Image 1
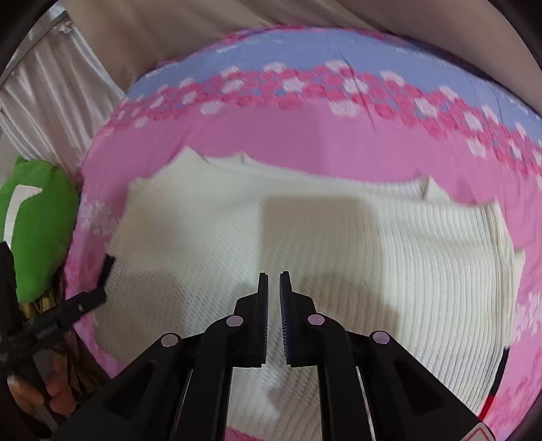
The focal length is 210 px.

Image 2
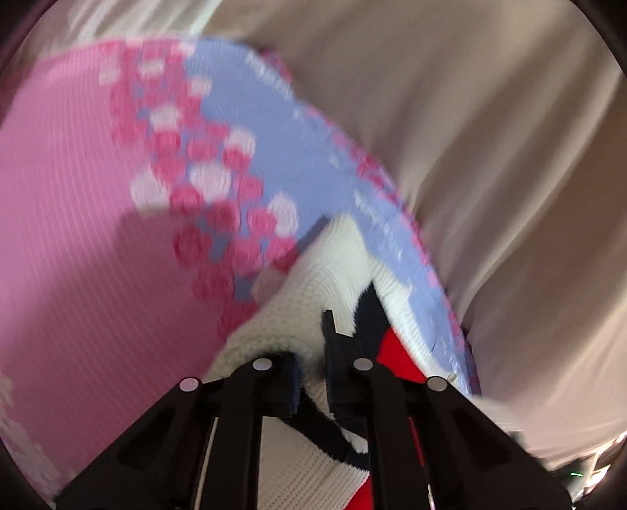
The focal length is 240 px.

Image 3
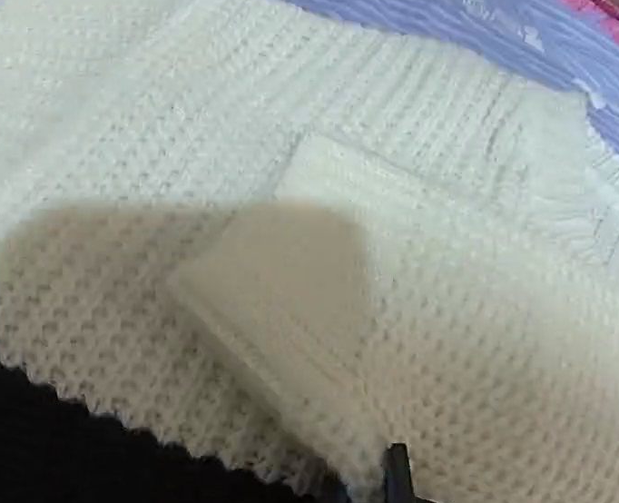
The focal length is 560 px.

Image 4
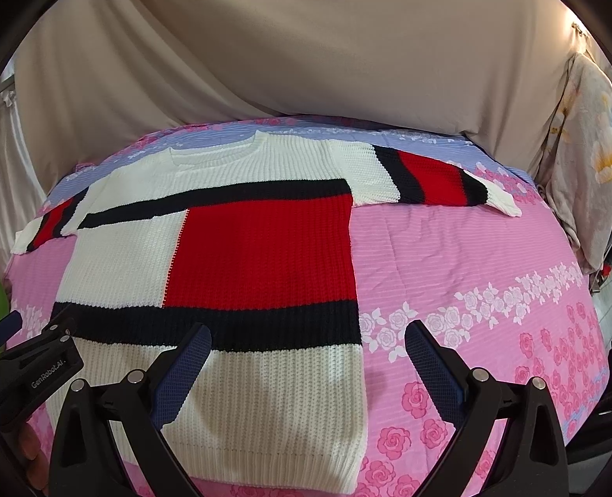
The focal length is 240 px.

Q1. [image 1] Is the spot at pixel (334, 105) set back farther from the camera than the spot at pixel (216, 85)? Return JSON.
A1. {"estimate": false}

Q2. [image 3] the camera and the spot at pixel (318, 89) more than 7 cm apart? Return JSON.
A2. {"estimate": true}

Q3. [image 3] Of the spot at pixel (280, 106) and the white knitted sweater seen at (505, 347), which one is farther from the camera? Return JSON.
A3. {"estimate": "spot at pixel (280, 106)"}

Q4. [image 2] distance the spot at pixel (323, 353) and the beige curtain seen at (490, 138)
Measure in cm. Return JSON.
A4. {"estimate_cm": 34.6}

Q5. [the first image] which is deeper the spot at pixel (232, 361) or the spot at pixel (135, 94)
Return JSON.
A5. {"estimate": "spot at pixel (135, 94)"}

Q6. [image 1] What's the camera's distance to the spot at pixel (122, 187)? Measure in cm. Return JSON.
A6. {"estimate_cm": 27.2}

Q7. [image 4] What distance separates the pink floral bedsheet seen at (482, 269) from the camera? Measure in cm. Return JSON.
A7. {"estimate_cm": 28.1}

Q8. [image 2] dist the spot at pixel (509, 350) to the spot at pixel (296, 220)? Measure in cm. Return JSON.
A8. {"estimate_cm": 44.5}

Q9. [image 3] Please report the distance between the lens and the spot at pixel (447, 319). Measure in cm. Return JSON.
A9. {"estimate_cm": 13.4}

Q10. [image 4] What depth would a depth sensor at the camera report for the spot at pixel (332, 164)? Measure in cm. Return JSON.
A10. {"estimate_cm": 39.1}

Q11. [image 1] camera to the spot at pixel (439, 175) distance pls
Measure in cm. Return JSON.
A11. {"estimate_cm": 16.1}

